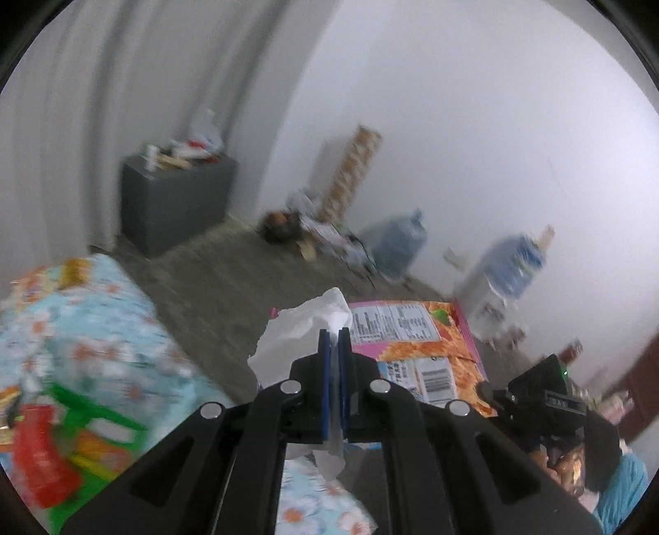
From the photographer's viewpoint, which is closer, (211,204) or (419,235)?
(211,204)

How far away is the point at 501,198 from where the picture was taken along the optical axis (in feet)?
4.197

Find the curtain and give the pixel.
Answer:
[103, 103]

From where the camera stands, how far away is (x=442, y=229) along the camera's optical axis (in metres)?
1.527

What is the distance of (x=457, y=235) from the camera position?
59.08 inches

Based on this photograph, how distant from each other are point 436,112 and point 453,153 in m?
0.286

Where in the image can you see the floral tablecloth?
(82, 321)

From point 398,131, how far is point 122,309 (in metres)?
1.619

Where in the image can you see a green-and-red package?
(49, 446)

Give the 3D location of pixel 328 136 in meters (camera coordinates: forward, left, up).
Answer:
(1.565, 0.014, 0.964)

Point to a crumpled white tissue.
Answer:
(302, 329)

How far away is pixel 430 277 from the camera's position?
5.591 feet

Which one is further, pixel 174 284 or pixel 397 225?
pixel 397 225

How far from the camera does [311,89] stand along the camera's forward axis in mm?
1091

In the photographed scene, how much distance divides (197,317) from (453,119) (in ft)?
5.597

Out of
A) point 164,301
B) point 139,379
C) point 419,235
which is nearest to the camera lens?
point 139,379

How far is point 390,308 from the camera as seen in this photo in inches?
8.63

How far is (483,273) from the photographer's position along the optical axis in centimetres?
151.0

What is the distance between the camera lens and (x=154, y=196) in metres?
0.788

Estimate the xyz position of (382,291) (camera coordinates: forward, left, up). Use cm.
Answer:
(146.6, -30.5, -9.2)

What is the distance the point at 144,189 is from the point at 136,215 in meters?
0.156
